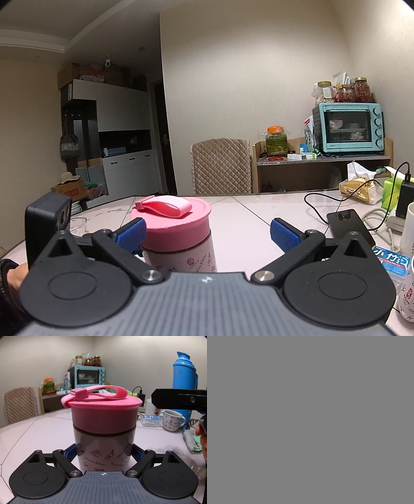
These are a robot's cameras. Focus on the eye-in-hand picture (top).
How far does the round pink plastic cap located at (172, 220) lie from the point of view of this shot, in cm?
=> 18.1cm
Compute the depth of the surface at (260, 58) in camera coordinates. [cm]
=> 120.9cm
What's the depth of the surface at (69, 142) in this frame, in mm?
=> 1933mm
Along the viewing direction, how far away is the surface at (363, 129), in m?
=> 0.846m
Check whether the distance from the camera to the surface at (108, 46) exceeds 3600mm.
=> no
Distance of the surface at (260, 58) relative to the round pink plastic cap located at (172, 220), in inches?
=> 56.4in
